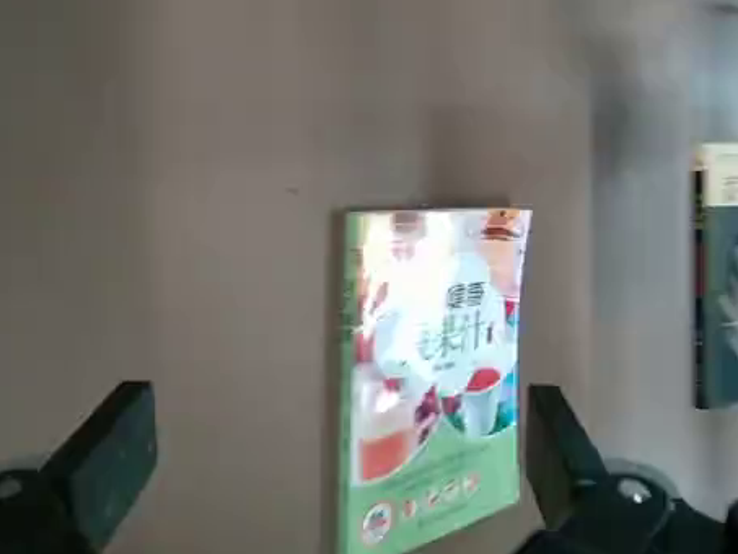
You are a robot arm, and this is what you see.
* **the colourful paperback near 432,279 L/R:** Right
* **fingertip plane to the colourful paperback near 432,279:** 29.1 centimeters
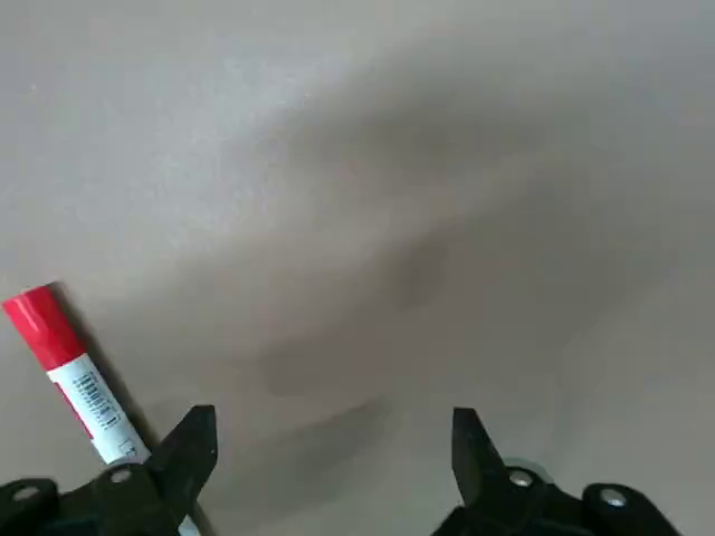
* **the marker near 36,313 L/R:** Left
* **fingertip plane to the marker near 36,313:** 0.7 centimeters
